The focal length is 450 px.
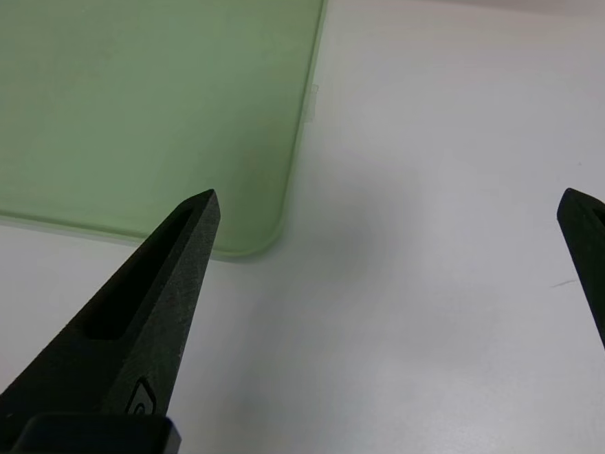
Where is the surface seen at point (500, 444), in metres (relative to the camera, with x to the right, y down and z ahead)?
(0.127, 0.140, 0.274)

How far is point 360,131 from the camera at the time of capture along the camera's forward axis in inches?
12.92

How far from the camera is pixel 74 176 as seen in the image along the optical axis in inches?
13.72

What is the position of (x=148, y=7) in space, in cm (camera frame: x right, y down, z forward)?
(-12.2, -17.7, 37.0)

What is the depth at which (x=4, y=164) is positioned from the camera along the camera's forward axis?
0.358 meters

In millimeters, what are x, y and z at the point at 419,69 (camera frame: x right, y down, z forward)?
(90, -121, 332)

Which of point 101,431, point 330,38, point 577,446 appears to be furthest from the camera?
point 330,38

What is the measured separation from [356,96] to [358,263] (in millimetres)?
126

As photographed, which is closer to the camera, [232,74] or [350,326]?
[350,326]

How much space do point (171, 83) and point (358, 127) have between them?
0.149 meters

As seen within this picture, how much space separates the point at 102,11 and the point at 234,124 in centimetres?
15.1

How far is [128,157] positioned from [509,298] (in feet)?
0.959

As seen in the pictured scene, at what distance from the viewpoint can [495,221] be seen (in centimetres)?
30.2

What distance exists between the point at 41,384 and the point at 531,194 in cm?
31.1

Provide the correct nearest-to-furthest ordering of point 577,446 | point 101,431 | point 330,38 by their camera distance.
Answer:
point 101,431 → point 577,446 → point 330,38

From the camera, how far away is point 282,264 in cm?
31.6

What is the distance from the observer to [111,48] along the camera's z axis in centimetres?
36.7

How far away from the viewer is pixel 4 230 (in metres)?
0.348

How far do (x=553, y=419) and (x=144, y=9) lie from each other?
1.401 ft

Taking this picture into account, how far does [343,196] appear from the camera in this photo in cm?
32.0

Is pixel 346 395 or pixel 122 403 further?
pixel 346 395

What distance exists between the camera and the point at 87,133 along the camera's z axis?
35.4 centimetres

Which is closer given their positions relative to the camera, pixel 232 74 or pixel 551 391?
pixel 551 391
